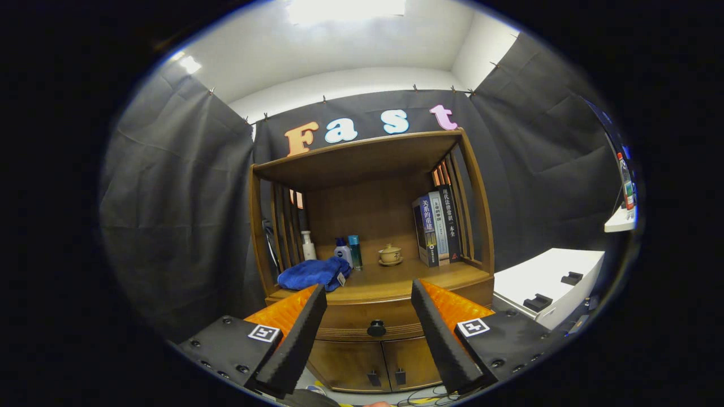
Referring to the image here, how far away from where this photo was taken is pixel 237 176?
106.9 cm

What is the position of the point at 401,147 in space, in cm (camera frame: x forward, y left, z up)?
(46.9, -9.5, 19.6)

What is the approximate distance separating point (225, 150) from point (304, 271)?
119.2cm

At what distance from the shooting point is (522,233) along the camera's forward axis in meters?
1.139

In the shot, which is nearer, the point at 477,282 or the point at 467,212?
the point at 477,282

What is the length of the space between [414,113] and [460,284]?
5.419 ft

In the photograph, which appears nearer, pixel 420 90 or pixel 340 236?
pixel 340 236

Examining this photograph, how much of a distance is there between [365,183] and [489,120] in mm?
1741

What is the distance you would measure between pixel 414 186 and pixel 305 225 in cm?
49.2

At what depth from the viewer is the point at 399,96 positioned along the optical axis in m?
1.510

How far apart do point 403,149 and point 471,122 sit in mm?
1530

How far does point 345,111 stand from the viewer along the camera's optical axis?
1.498 m

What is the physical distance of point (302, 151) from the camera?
1447mm

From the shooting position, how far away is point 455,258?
523 millimetres

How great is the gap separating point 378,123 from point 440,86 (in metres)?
1.161

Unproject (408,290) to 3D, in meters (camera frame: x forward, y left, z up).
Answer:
(0.383, -0.095, -0.209)

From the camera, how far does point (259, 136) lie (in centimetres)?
146.0

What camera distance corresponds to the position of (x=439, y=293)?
0.113 metres

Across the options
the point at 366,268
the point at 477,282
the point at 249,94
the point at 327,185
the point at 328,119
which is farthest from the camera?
the point at 249,94

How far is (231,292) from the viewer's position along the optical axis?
0.708 metres

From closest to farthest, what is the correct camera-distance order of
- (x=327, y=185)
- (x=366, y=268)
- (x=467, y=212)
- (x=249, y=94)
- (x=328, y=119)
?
(x=467, y=212)
(x=366, y=268)
(x=327, y=185)
(x=328, y=119)
(x=249, y=94)

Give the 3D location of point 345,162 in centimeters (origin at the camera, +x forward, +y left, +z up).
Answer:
(52.4, 6.1, 16.3)

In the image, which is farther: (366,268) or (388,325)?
(366,268)
